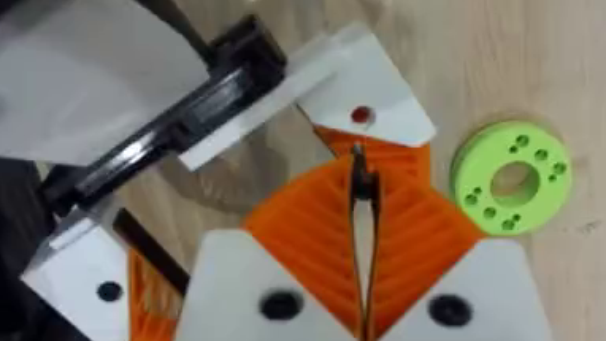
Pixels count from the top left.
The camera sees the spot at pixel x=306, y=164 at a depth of 43.3 centimetres.
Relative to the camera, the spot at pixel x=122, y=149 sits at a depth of 21.5 centimetres.
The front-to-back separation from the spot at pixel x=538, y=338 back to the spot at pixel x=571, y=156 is 30.4 centimetres.
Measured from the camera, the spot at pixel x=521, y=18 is 39.0 centimetres away.
